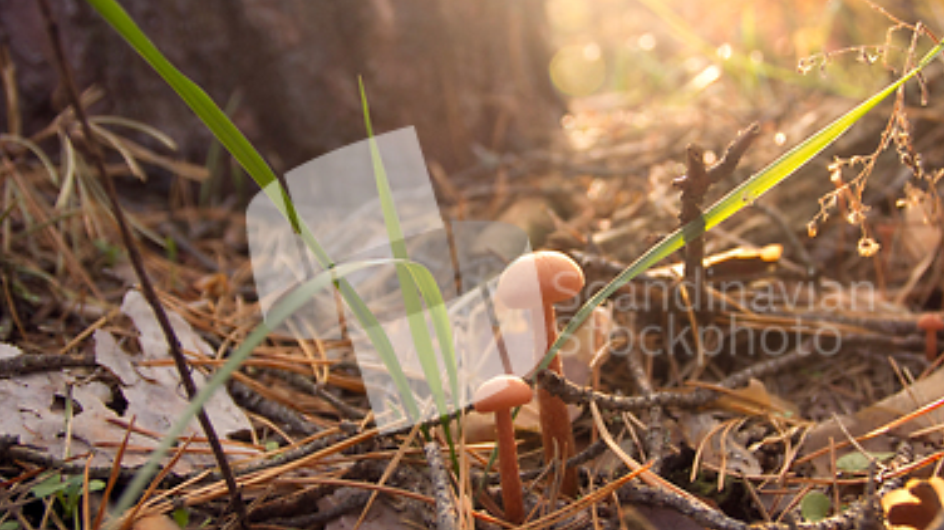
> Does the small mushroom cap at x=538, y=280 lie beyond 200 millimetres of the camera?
Yes.
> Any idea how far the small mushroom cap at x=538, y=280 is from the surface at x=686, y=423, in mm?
~93 millimetres.
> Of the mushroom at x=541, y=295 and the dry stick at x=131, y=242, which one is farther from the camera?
The mushroom.
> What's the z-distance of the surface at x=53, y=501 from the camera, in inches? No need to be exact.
~10 inches.
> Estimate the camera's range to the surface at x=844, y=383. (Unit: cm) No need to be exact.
~35 centimetres.
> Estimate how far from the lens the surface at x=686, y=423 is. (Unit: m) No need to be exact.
~0.31 metres.
